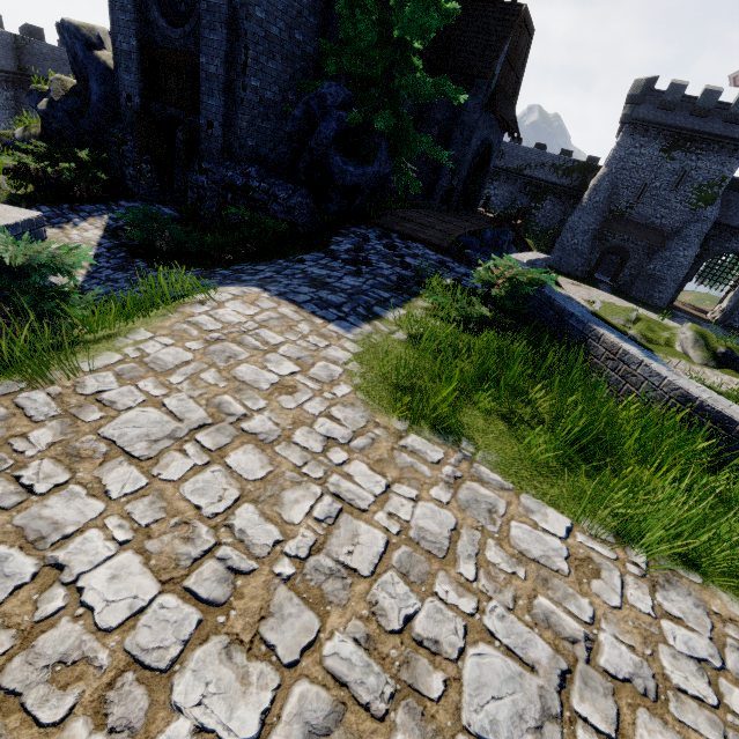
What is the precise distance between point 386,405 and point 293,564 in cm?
187

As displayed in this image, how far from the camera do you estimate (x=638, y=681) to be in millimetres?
2053

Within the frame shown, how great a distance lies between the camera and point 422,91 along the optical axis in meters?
9.99

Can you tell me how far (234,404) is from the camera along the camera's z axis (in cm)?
316

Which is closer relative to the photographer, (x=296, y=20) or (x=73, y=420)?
(x=73, y=420)

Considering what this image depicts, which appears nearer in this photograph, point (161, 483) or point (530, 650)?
point (530, 650)

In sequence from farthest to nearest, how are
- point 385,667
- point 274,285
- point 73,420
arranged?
1. point 274,285
2. point 73,420
3. point 385,667

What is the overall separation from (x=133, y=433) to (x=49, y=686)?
1486 mm

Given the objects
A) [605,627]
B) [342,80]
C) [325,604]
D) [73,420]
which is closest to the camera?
[325,604]

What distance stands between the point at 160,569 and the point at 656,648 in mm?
2928

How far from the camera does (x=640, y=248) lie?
121ft

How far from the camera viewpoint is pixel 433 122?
62.7 ft

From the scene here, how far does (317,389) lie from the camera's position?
364cm

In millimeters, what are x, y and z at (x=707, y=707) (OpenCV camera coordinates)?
(1855, 1856, 2027)

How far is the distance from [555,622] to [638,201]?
45275mm

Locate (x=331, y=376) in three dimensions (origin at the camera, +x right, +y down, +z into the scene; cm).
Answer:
(-40, 7, 389)

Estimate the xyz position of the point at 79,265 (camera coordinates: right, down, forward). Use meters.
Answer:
(-2.95, -1.05, 3.76)

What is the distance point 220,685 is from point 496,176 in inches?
1999

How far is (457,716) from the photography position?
173cm

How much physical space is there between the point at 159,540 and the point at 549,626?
7.64 ft

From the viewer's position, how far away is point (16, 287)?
3604 mm

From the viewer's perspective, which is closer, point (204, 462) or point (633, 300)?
point (204, 462)

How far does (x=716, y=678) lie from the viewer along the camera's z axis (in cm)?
217
